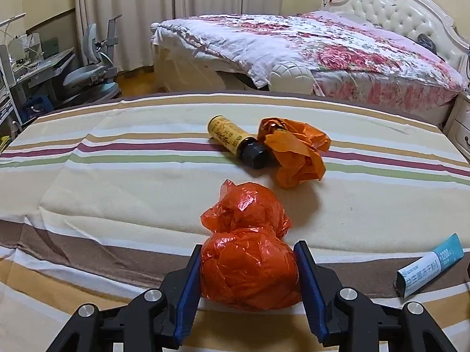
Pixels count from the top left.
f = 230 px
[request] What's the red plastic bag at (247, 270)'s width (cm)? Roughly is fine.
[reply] 4
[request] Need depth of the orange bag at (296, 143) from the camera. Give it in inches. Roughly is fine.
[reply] 6
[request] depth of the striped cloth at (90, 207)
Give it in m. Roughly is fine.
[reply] 0.16
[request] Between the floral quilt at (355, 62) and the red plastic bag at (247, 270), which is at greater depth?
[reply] floral quilt
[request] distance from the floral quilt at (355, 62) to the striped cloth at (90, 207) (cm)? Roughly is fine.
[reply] 71
